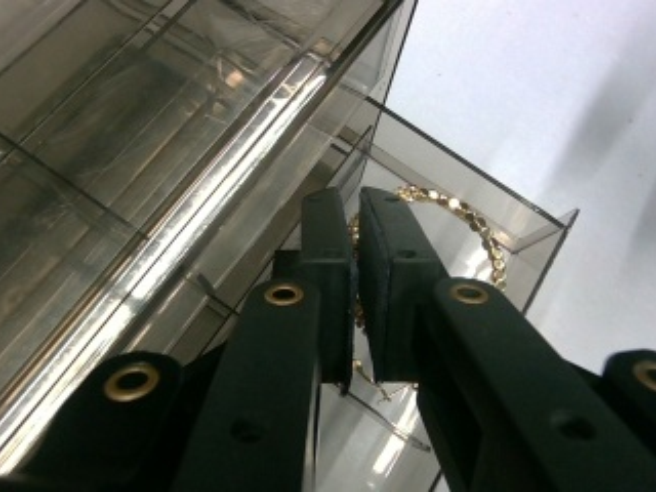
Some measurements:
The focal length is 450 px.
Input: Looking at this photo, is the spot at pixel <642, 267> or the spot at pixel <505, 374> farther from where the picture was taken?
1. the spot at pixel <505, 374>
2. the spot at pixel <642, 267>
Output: 2. the spot at pixel <642, 267>
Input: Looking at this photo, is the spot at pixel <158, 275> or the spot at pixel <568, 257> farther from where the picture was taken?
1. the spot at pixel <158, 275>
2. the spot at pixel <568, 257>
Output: 2. the spot at pixel <568, 257>
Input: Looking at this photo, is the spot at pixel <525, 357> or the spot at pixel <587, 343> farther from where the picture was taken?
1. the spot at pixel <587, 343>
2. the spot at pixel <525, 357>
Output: 1. the spot at pixel <587, 343>
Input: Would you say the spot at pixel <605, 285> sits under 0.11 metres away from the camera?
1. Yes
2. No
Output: 2. No
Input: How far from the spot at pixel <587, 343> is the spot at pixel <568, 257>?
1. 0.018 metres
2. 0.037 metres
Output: 2. 0.037 metres
